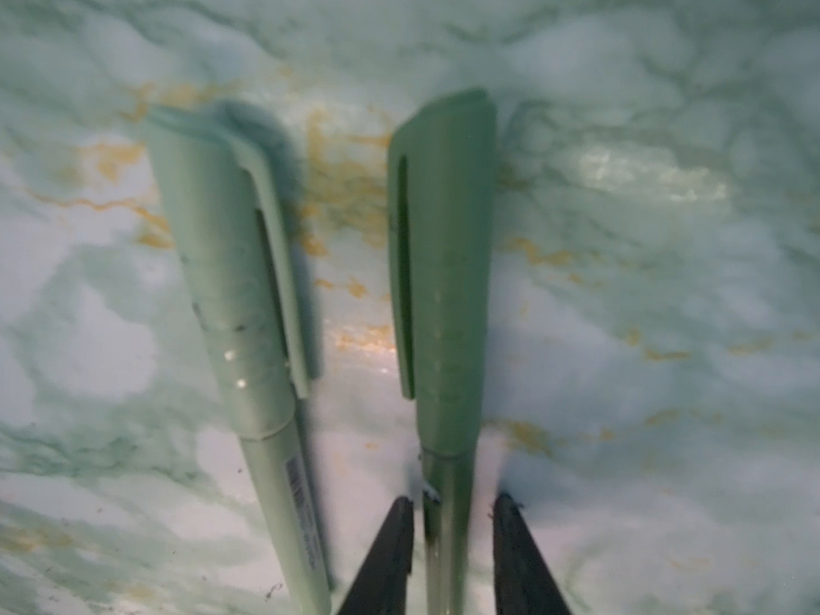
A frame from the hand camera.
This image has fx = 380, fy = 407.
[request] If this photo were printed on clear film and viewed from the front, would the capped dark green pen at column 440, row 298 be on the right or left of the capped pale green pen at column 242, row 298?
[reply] Right
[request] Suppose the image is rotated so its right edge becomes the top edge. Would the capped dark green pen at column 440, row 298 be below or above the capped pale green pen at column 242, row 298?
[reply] Above
